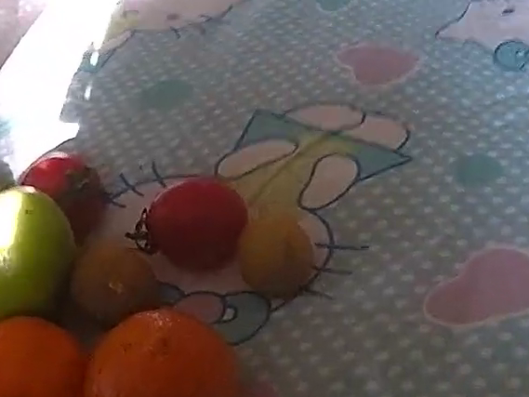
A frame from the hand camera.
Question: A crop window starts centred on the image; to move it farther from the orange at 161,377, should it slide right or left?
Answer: right

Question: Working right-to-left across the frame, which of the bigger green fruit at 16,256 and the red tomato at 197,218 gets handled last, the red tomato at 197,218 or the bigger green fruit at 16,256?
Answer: the bigger green fruit

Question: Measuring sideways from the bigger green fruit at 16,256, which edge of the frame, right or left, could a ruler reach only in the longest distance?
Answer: right

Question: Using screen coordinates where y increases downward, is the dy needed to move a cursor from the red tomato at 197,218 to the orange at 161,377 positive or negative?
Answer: positive

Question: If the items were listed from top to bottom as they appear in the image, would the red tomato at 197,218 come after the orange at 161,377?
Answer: no

